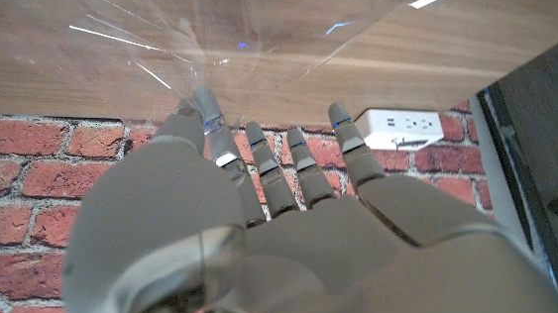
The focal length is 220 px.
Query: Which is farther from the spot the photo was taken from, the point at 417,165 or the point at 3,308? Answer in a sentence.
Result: Comparing how far the point at 417,165 and the point at 3,308 are from the camera, the farther is the point at 417,165.
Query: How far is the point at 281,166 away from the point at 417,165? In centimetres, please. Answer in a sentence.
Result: Taking depth into account, the point at 281,166 and the point at 417,165 are 29.6 centimeters apart.
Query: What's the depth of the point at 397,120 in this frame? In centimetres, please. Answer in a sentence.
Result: The z-distance from the camera to the point at 397,120 is 40.8 centimeters.
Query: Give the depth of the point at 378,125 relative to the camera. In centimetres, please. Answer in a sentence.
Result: The camera depth at the point at 378,125 is 40.0 centimeters.
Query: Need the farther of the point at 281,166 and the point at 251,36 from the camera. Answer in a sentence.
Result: Seen from the camera, of the point at 281,166 and the point at 251,36 the further one is the point at 281,166.
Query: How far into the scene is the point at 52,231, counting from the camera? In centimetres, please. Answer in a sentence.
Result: The point at 52,231 sits 32.7 centimeters from the camera.
